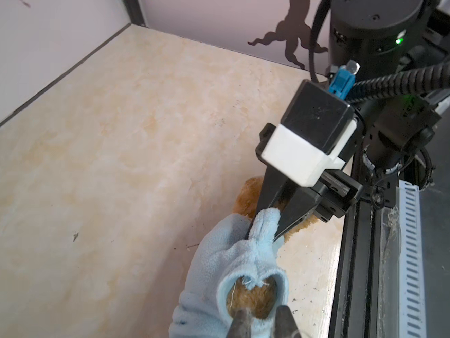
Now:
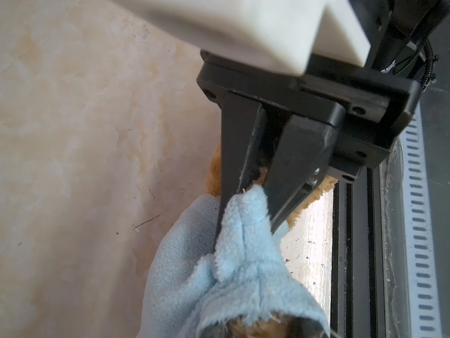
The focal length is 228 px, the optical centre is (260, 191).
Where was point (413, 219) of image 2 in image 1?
[407, 290]
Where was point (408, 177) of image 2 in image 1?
[404, 254]
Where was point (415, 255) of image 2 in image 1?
[407, 323]
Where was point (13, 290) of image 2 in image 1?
[100, 271]
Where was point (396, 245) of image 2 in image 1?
[390, 309]
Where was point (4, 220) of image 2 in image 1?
[108, 223]
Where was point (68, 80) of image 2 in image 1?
[168, 144]
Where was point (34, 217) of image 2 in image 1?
[126, 225]
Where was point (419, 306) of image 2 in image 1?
out of view
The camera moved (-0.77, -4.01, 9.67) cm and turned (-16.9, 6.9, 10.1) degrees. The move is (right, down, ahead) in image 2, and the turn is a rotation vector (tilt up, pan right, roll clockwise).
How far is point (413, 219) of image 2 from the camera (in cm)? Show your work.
Same point in image 1: (407, 290)
Lens distortion: small, but non-square pixels can throw off triangulation
Depth by eye ≈ 30.0 cm
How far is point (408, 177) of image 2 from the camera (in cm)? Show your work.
Same point in image 1: (404, 254)
Lens distortion: small
With the camera's turn undone = (404, 254) rotated by (16.9, -6.9, -10.1) degrees = (368, 162)
Parallax in x = 368 - 408 = -40 px
Pixels from centre = 368 - 260 = 108 px
Depth = (focal length * move right - pixels from centre * move ahead) / parallax = (228 * (-0.77) - 108 * 9.67) / (-40) = (-175.56 - 1044.36) / (-40) = -1219.92 / (-40) = 30.5 cm
